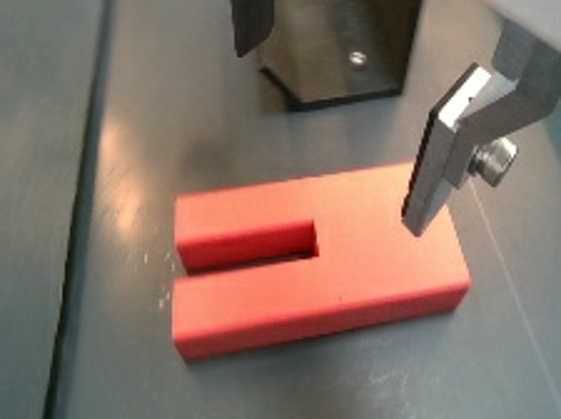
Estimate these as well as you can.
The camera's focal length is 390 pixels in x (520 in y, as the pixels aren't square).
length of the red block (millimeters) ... 151
